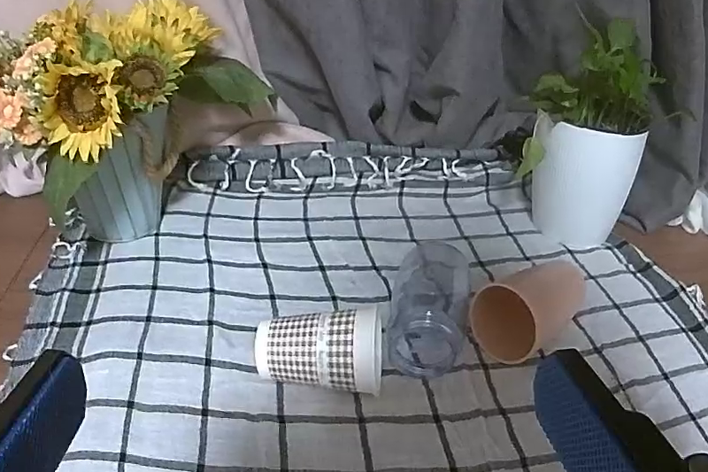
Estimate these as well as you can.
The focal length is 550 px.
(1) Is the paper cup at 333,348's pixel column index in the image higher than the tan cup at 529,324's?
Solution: no
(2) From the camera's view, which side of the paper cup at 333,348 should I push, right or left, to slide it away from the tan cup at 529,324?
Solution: right
